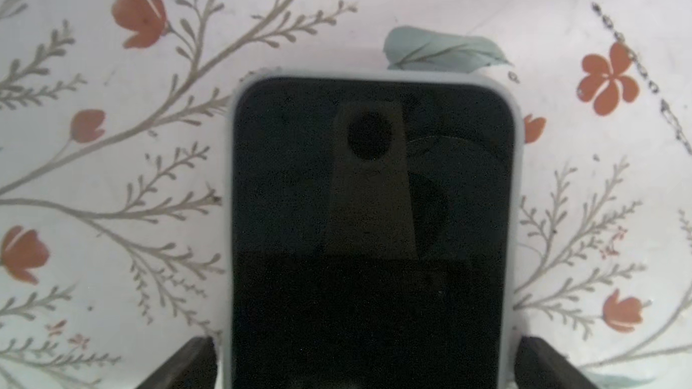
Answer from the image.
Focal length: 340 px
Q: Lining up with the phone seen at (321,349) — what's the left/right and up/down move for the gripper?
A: Just 12 millimeters to the left and 11 millimeters up.
